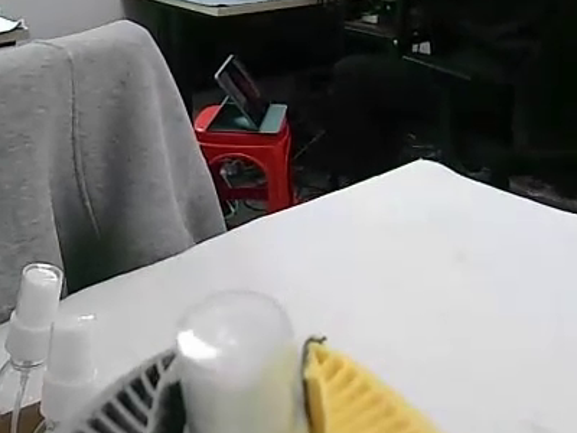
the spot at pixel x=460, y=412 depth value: 41 cm
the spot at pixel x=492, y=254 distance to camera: 57 cm
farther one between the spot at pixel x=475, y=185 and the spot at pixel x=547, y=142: the spot at pixel x=547, y=142
